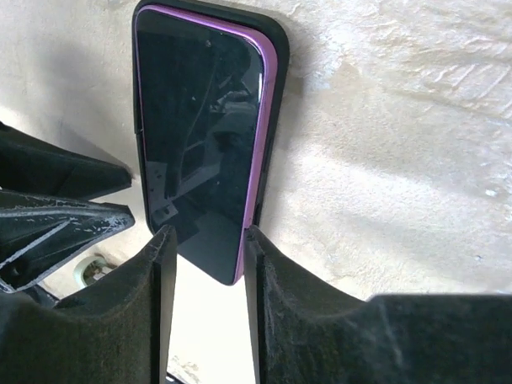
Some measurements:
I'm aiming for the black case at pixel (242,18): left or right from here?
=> Right for the black case at pixel (242,18).
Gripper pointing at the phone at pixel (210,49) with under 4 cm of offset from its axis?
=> no
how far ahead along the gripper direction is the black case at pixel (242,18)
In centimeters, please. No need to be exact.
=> Close to 6 cm.
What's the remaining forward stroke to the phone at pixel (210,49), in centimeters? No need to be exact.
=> Roughly 5 cm ahead of the tips.
